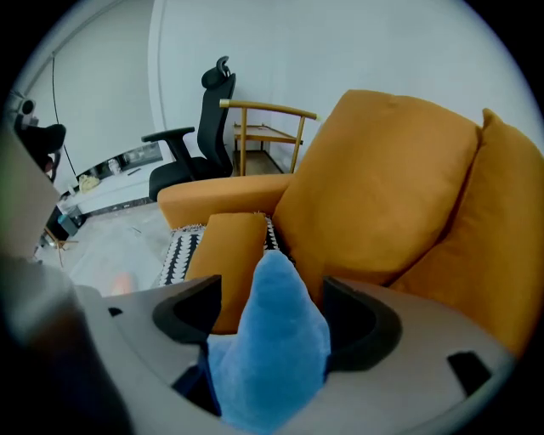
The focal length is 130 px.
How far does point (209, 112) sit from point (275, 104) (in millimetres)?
493

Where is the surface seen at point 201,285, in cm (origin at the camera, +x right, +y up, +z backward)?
(-4.0, -4.0, -6.4)

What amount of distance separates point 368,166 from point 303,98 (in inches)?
25.05

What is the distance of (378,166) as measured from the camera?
168 mm

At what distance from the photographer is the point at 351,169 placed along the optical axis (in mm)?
212

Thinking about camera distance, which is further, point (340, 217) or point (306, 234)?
point (306, 234)

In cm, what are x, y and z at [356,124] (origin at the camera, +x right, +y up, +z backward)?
(18.3, 19.8, -21.0)

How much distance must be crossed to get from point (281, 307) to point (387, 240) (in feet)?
0.576

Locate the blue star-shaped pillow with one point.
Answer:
(276,341)

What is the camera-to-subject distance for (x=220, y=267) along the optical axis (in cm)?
25.0

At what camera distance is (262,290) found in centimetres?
11.4

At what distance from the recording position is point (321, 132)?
0.299m

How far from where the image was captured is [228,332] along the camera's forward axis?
171 millimetres

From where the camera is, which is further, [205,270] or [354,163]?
[205,270]

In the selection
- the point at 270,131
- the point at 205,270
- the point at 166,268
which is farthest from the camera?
the point at 270,131

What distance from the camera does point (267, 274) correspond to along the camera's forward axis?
12.0cm

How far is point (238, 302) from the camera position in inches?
8.27

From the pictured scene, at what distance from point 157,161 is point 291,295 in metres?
1.768
